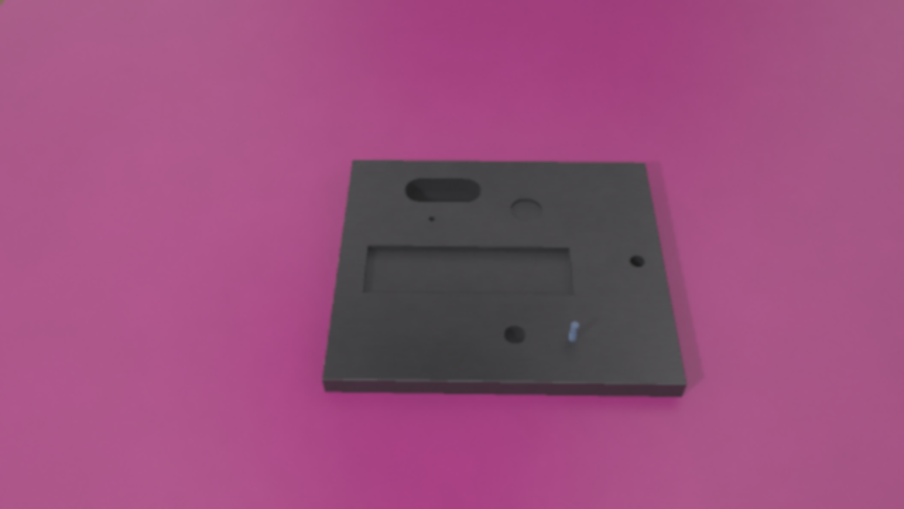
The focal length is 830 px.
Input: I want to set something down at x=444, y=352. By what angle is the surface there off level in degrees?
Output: 0 deg
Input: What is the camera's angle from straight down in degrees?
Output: 40 deg
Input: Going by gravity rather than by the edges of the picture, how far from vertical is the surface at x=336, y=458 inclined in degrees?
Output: 90 deg
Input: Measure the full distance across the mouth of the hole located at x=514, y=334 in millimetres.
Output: 14 mm
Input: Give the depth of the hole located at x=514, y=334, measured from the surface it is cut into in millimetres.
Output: 7 mm
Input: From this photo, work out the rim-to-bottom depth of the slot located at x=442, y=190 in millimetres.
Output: 13 mm
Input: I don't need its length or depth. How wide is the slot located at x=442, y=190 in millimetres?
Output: 24 mm
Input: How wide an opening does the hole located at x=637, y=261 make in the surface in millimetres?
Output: 10 mm
